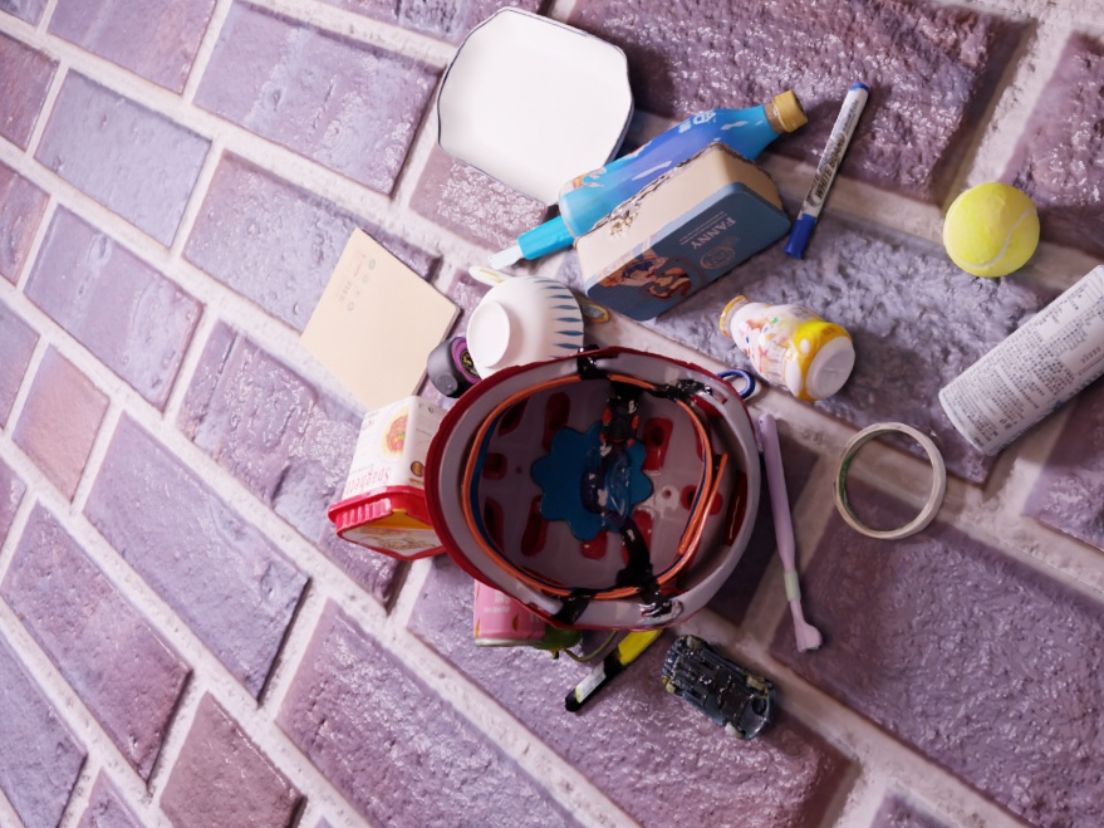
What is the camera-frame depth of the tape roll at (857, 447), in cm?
84.6
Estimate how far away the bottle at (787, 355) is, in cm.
89.0
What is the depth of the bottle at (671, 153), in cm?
97.1
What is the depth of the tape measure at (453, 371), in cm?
110.1
